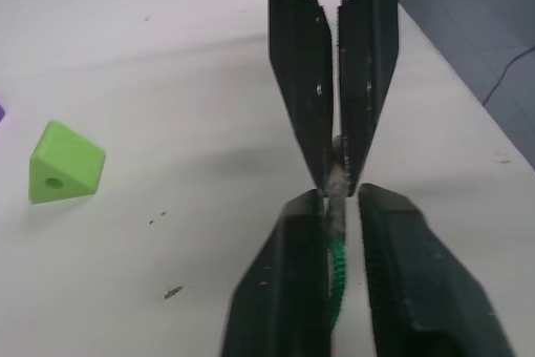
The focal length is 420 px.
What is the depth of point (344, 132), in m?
0.108
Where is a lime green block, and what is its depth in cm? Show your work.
Location: (65, 162)
Edges: (29, 162), (104, 162)
Span in pixels = 104 - 29 = 75 px
Physical span ~ 3.5 cm
Depth = focal length * physical span / span in pixels = 420 * 3.5 / 75 = 19.6 cm
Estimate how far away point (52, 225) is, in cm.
19.2
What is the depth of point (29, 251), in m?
0.183
